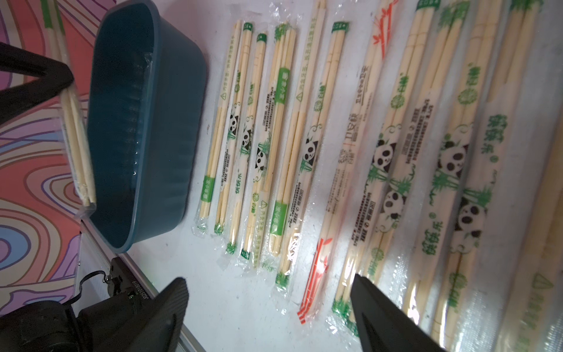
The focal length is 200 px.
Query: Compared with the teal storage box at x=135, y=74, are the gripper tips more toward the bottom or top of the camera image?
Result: Bottom
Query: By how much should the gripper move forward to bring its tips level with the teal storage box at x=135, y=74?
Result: 271 millimetres
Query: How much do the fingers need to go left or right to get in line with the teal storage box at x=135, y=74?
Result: Left: 214 millimetres
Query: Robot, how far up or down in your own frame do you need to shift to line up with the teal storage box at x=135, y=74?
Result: Up: 83 millimetres
